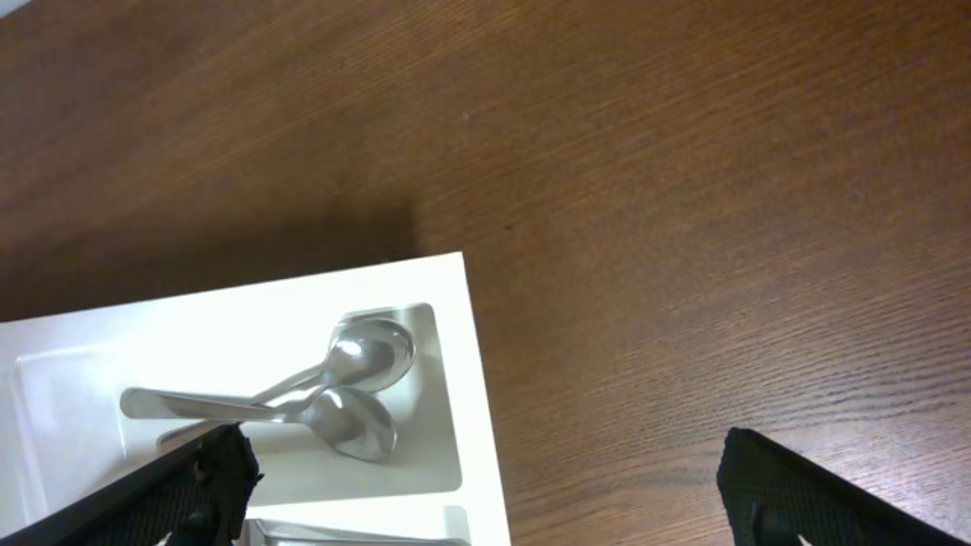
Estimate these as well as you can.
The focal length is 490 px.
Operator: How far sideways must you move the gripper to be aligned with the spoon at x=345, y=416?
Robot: Left: 3.0 inches
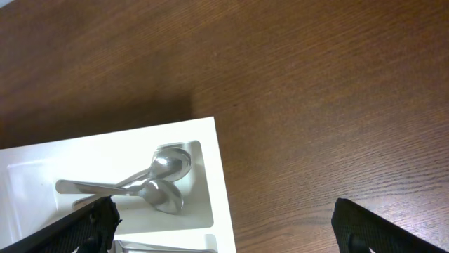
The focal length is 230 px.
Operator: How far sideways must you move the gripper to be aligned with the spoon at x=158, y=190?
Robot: Left: 3.1 inches
